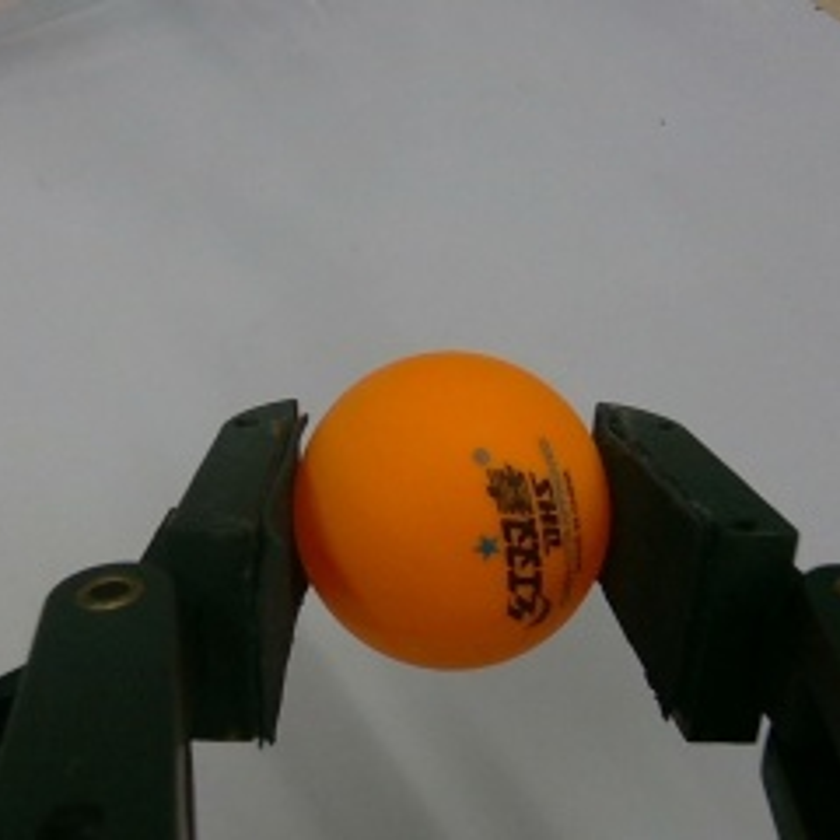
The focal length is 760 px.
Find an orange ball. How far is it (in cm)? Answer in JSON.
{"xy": [449, 502], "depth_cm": 7.3}
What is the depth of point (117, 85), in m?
0.238
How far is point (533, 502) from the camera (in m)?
0.076
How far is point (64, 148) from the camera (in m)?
0.223
